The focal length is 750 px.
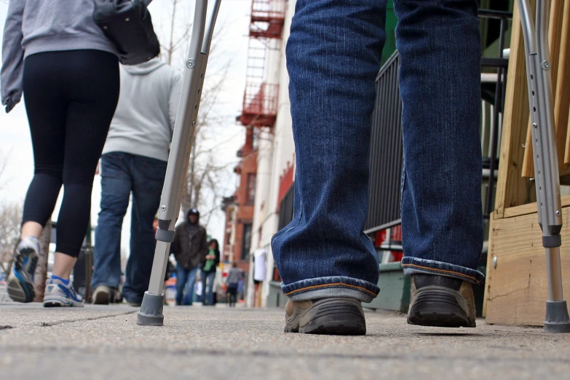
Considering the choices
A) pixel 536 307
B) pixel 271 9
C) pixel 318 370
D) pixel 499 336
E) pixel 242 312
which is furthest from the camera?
pixel 271 9

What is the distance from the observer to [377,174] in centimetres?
510

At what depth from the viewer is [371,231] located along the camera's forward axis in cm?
495

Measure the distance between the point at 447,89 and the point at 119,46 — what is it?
6.38ft

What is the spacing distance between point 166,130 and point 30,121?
220 cm

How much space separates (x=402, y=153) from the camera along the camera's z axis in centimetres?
443

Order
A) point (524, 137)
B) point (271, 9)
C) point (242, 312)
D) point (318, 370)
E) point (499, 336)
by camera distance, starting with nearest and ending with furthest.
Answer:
point (318, 370), point (499, 336), point (524, 137), point (242, 312), point (271, 9)

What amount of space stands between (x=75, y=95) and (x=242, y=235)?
4584 centimetres

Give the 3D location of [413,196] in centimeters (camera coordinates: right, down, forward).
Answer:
(34, 2, 200)

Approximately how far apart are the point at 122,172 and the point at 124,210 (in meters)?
0.26

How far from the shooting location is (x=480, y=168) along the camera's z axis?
6.48 feet

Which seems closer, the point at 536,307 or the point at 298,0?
the point at 298,0

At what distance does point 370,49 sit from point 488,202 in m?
2.11

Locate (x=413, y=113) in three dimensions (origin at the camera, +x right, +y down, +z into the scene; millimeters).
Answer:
(343, -202, 1994)

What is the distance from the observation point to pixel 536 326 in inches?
104

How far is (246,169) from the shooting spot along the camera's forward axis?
49031 millimetres

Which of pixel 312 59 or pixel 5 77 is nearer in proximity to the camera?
pixel 312 59

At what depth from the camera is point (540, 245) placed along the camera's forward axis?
266cm

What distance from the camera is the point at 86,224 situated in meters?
3.45

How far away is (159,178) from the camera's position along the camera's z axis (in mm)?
5426

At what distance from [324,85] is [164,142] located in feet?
12.5

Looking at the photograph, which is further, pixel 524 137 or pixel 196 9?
pixel 524 137

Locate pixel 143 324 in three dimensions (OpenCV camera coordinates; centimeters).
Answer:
(-34, 33, 182)
